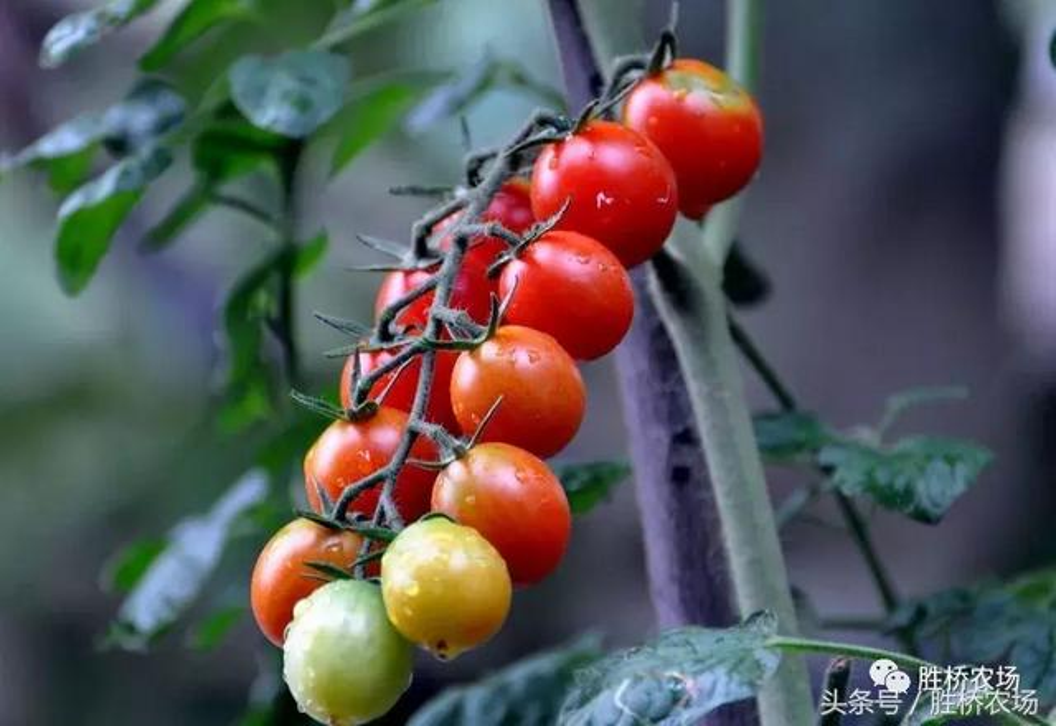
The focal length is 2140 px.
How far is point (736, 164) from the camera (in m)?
0.46
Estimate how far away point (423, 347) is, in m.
0.39
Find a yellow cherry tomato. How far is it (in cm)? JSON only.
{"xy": [444, 586], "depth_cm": 35.7}
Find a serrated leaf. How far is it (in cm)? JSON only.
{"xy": [183, 566], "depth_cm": 59.6}
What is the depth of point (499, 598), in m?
0.37
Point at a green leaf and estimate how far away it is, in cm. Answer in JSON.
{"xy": [674, 677], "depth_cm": 40.2}
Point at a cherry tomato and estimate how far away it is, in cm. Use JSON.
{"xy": [698, 131], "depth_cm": 45.4}
